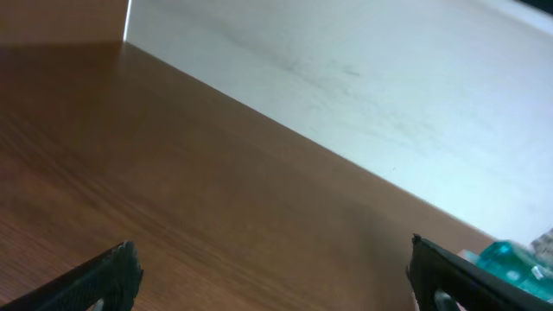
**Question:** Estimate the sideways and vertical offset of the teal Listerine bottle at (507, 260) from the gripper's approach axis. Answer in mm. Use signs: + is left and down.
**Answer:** (-239, 151)

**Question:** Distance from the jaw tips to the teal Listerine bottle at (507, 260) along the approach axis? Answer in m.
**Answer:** 0.140

